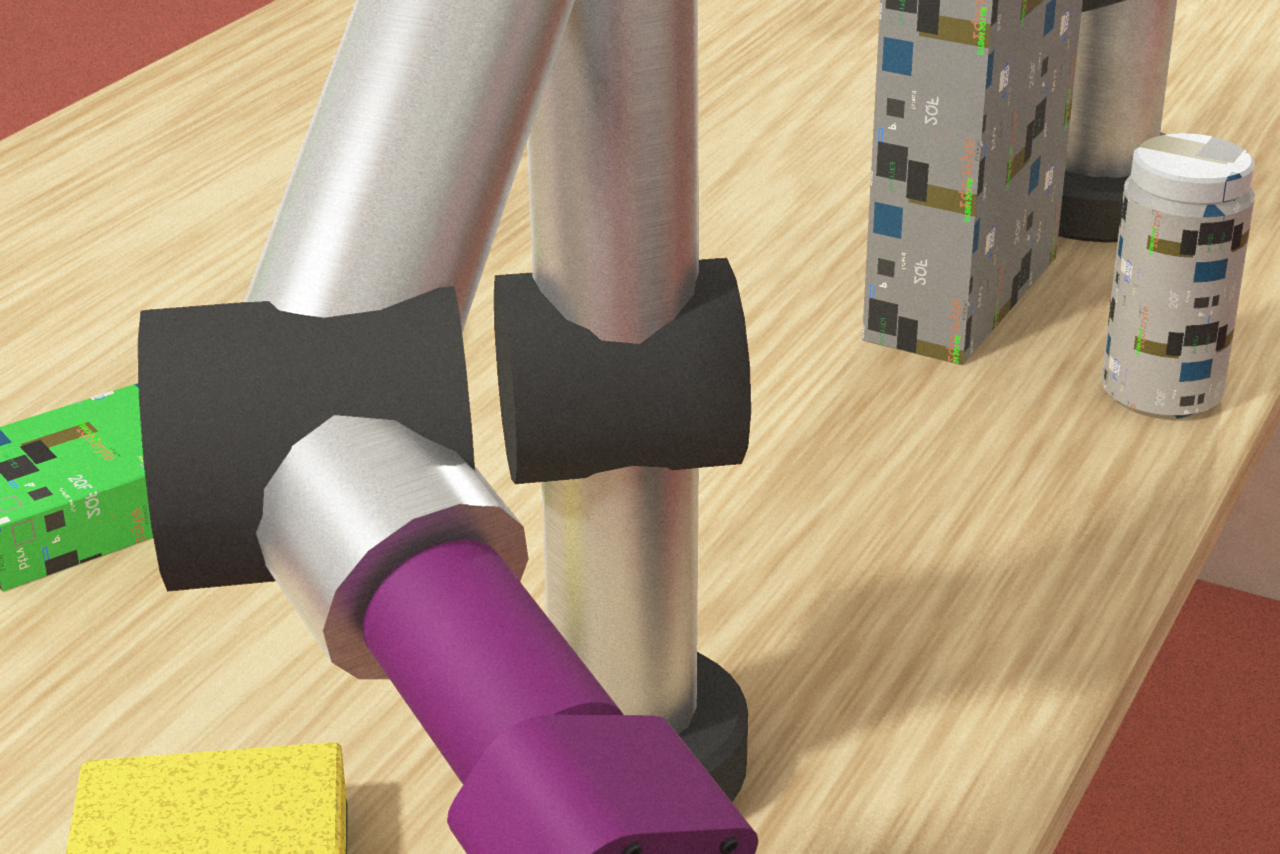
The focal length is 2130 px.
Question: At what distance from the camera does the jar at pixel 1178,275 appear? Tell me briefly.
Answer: It's about 1.12 meters away.

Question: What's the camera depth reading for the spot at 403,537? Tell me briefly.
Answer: 0.55 meters from the camera.

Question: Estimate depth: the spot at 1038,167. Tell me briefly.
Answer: 1.26 meters from the camera.

